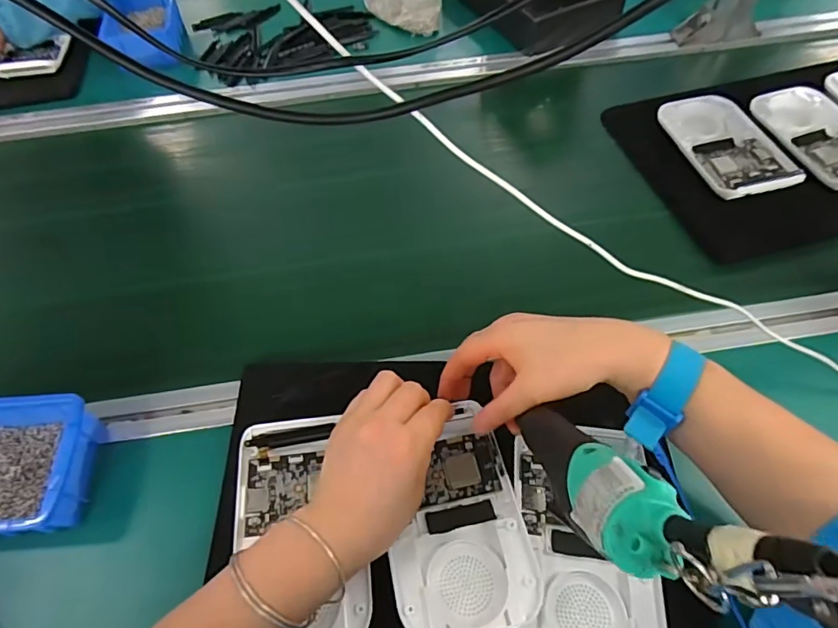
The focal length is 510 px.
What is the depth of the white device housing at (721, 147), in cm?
56.9
